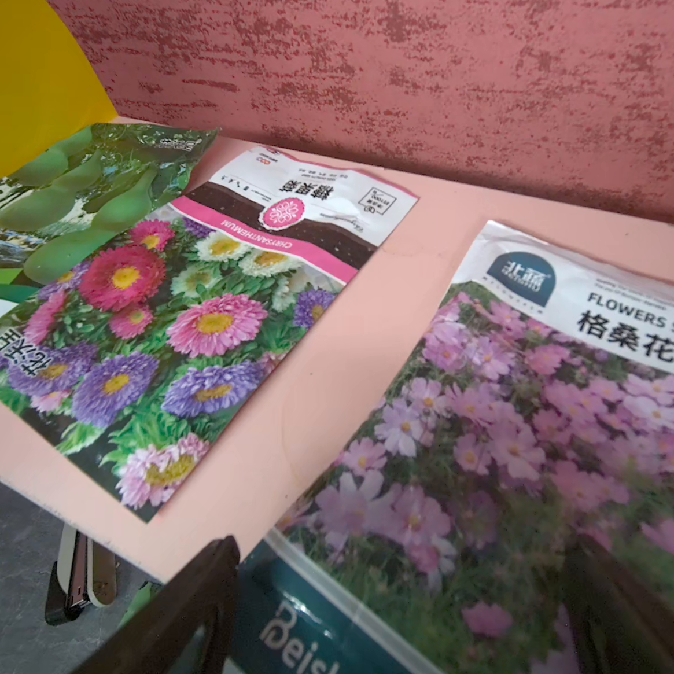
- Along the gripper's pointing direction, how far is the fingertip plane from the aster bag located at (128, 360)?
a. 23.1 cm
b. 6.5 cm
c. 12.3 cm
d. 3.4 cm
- b
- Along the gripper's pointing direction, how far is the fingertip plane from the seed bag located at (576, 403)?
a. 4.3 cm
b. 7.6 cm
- a
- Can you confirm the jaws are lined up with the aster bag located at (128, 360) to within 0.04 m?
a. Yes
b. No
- b
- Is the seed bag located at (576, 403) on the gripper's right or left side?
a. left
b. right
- b
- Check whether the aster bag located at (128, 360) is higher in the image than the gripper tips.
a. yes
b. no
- a
